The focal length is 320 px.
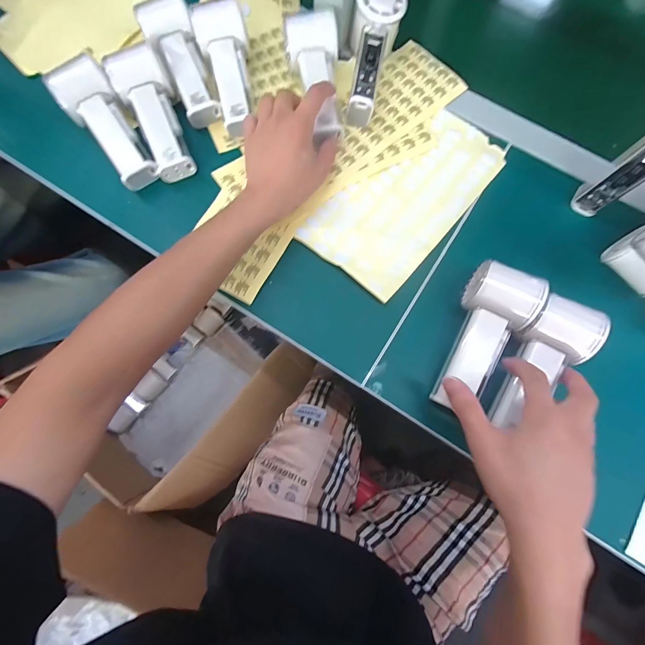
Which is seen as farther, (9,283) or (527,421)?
(9,283)

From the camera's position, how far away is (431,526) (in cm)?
49.1

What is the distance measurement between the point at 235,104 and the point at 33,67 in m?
0.278

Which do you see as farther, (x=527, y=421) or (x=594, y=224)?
(x=594, y=224)

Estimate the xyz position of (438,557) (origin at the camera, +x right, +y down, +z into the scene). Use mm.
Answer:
(164, 332, 459)

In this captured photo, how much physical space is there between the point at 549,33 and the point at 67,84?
3.100 ft

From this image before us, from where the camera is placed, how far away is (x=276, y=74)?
1.373ft

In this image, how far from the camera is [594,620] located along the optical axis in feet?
3.098

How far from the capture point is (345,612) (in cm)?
33.5

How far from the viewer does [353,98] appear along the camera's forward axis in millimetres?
366

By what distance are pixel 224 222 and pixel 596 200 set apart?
401 mm

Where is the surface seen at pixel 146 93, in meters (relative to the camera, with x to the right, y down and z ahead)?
(-0.198, -0.258, 0.366)

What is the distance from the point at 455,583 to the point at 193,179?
0.624m

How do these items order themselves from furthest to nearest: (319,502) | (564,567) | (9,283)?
1. (9,283)
2. (319,502)
3. (564,567)

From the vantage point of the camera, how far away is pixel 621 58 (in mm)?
667

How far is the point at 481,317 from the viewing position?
31.2 centimetres

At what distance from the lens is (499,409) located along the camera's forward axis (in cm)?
30.8

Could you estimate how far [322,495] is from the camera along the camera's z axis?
481 mm

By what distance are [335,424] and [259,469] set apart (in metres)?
0.137

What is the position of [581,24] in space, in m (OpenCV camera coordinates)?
(0.540, -0.621, 0.676)

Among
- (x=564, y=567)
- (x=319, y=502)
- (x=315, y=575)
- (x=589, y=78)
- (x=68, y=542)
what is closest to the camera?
(x=564, y=567)

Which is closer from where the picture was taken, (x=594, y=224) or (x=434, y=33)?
(x=594, y=224)

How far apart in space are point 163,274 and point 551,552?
34.5 cm
